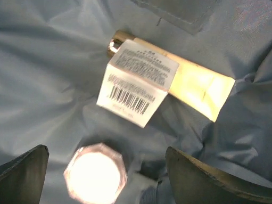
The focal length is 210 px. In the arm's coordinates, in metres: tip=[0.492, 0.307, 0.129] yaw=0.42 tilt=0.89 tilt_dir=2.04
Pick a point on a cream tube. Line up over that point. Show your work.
Cream tube: pixel (197, 87)
Going straight down, the gripper lands at: (112, 145)
Offset right in the picture ≈ 0.094 m
Offset up in the picture ≈ 0.061 m
Picture right, in the arm's axes = (cos(yaw), sin(yaw)) = (cos(0.42), sin(0.42)) = (0.913, 0.408)
Picture up, in the arm's axes = (-sin(yaw), cos(yaw)) = (-0.408, 0.913)
Move = offset right × picture right + offset up × picture up = 0.094 × (0.913, 0.408) + 0.061 × (-0.408, 0.913) = (0.061, 0.094) m
Target = tip + move = (0.492, 0.307) + (0.061, 0.094) = (0.553, 0.401) m
Distance to move = √(0.061² + 0.094²) = 0.112 m
Lined up before moving (within 0.02 m)? 0.112 ≥ 0.02, so no
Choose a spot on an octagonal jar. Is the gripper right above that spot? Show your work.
Octagonal jar: pixel (96, 176)
Going straight down, the gripper lands at: (112, 145)
Offset right in the picture ≈ -0.017 m
Offset up in the picture ≈ -0.032 m
Picture right, in the arm's axes = (cos(yaw), sin(yaw)) = (cos(0.42), sin(0.42)) = (0.913, 0.408)
Picture up, in the arm's axes = (-sin(yaw), cos(yaw)) = (-0.408, 0.913)
Move = offset right × picture right + offset up × picture up = -0.017 × (0.913, 0.408) + (-0.032) × (-0.408, 0.913) = (-0.002, -0.036) m
Target = tip + move = (0.492, 0.307) + (-0.002, -0.036) = (0.490, 0.271) m
Distance to move = √((-0.002)² + (-0.036)²) = 0.036 m
Lined up (within 0.02 m)? 0.036 ≥ 0.02, so no
